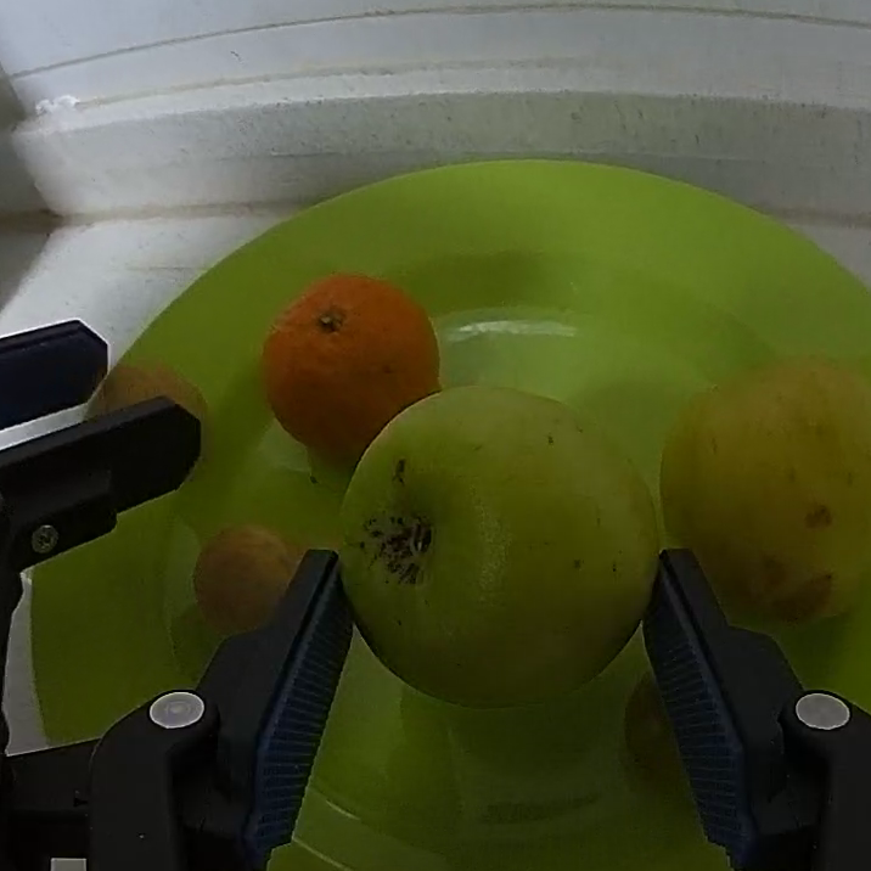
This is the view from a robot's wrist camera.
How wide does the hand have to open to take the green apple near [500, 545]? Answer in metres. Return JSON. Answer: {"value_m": 0.047}
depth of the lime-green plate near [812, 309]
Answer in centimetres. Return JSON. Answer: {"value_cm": 17.7}
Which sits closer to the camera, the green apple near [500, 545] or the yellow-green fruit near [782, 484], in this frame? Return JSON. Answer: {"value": "green apple"}
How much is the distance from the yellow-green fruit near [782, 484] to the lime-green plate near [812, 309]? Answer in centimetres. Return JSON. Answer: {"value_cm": 7.7}
